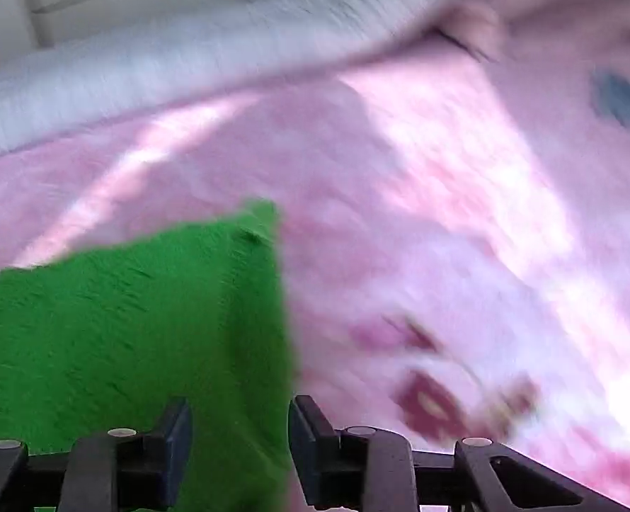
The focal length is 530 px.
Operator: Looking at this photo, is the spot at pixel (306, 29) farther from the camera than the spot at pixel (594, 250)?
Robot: Yes.
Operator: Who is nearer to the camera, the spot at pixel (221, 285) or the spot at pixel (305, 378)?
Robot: The spot at pixel (305, 378).
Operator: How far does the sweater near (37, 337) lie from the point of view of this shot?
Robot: About 26.6 centimeters.
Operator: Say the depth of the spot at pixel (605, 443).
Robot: About 19.5 centimeters.
